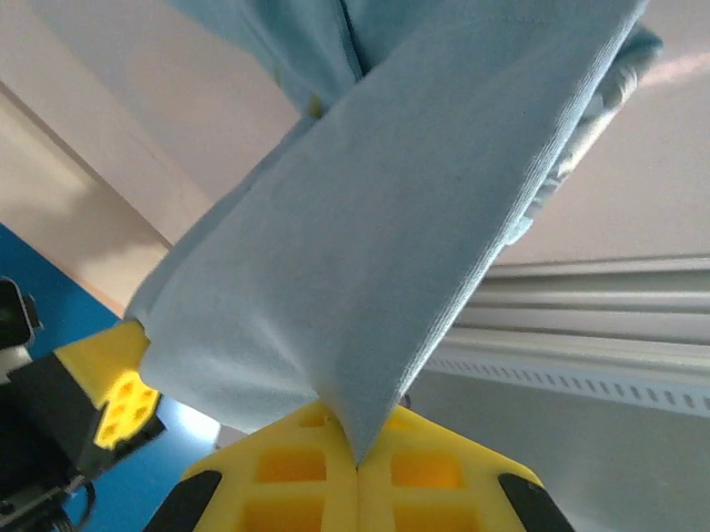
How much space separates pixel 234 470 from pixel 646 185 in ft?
0.730

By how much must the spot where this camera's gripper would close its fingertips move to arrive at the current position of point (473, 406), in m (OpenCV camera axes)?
(0.140, 0.131, 0.417)

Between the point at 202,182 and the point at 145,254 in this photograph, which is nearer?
the point at 202,182

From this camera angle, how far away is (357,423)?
7.8 cm

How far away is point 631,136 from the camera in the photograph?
0.192 meters

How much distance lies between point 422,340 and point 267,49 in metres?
0.228

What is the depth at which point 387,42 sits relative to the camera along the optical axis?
0.652ft

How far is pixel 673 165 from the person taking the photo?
19.2 cm

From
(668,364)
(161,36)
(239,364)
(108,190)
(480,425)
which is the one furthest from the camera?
(108,190)

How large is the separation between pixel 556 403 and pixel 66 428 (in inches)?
15.82

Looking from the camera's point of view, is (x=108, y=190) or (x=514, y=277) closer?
(x=514, y=277)

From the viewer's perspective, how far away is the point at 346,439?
0.235 ft

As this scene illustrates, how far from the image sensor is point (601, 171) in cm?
21.2

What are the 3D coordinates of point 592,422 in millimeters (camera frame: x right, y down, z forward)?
(225, 147, 404)

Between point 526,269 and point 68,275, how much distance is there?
0.637 meters

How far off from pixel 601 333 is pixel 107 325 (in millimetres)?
660

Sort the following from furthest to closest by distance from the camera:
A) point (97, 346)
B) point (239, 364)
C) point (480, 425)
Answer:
1. point (480, 425)
2. point (97, 346)
3. point (239, 364)

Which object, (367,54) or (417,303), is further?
(367,54)

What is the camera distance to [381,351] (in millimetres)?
81

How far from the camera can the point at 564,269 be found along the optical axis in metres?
0.276

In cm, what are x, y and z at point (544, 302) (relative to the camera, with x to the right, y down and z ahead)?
(13.6, 2.6, 30.9)

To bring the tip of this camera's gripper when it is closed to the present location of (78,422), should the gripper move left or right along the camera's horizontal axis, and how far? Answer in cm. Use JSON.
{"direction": "left", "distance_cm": 12.8}

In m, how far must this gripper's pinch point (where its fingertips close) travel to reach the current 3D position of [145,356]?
0.150

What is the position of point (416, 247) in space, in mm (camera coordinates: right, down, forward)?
(13, -4, 91)

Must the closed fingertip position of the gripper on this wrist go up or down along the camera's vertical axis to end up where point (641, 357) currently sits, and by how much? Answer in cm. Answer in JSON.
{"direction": "down", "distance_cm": 2.9}

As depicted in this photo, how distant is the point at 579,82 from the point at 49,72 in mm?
543

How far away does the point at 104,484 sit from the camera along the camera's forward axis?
0.590m
